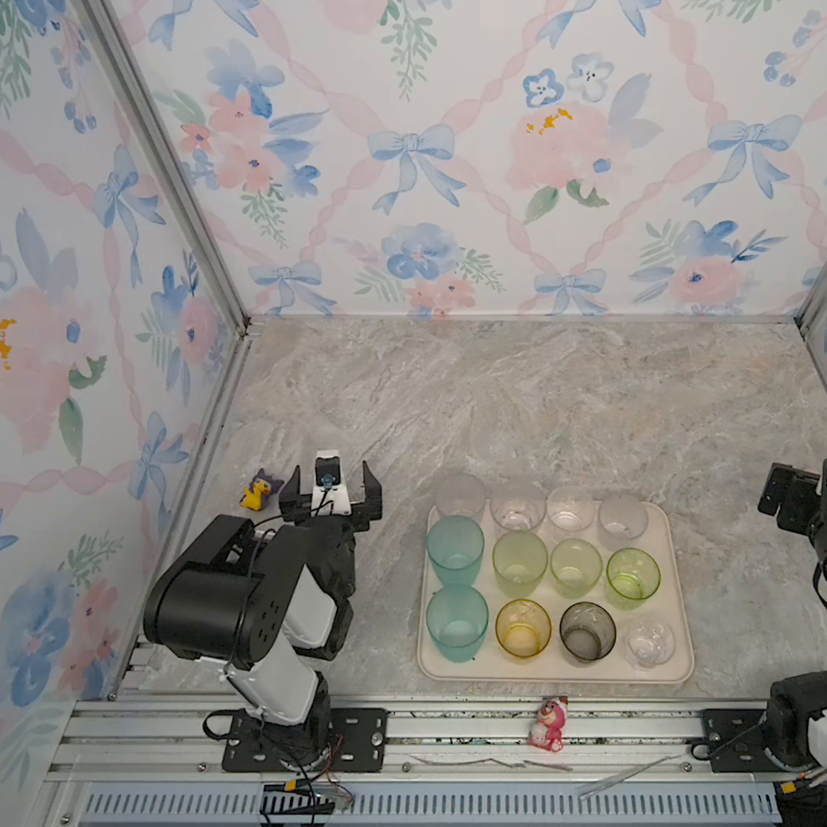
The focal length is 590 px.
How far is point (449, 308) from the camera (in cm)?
126.9
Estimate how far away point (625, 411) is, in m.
1.10
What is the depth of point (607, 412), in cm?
109.9
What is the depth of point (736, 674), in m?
0.81
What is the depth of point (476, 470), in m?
1.02
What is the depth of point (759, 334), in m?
1.23
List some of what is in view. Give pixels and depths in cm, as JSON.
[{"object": "yellow amber cup", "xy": [524, 627], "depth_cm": 84.0}, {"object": "clear textured cup", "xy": [461, 495], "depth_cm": 88.5}, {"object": "clear smooth cup", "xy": [522, 506], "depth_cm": 89.5}, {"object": "clear cup", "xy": [664, 471], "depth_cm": 102.1}]
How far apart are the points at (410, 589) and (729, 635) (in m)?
0.47
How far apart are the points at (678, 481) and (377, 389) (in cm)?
57.0
